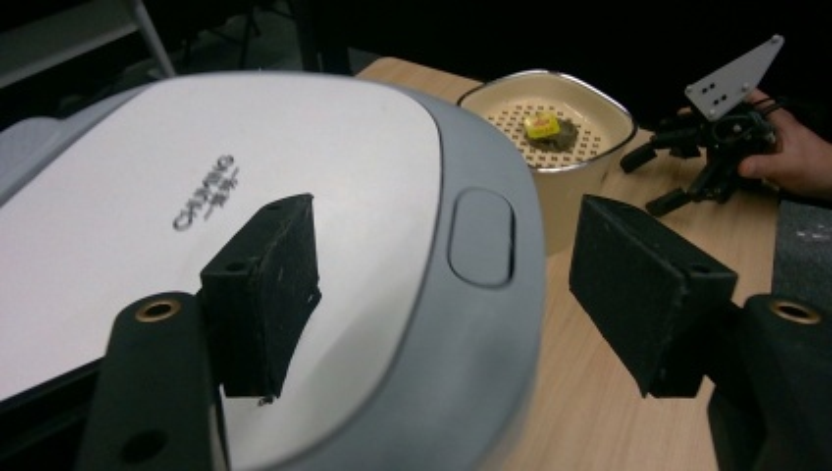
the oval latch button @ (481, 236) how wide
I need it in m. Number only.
0.020
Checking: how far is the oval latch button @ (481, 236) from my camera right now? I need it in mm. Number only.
137
